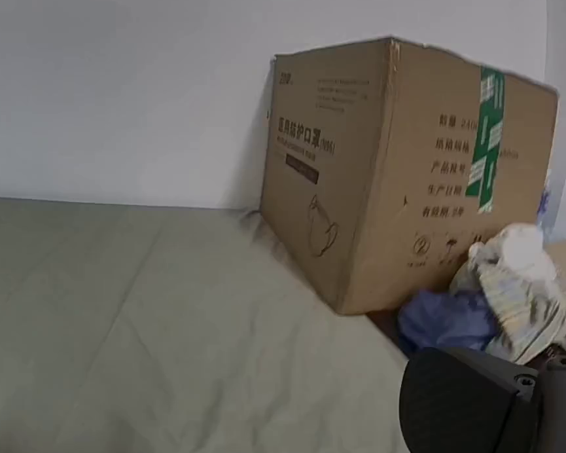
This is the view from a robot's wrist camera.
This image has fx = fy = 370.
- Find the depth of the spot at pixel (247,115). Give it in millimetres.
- About 1124mm.
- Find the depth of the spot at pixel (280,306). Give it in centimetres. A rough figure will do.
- About 70cm.
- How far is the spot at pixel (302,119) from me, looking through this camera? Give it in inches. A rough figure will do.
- About 36in.
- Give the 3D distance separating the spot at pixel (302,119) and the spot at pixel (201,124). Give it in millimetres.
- About 354mm.
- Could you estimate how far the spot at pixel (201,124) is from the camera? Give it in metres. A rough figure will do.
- About 1.09m.
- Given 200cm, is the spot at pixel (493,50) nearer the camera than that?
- Yes.
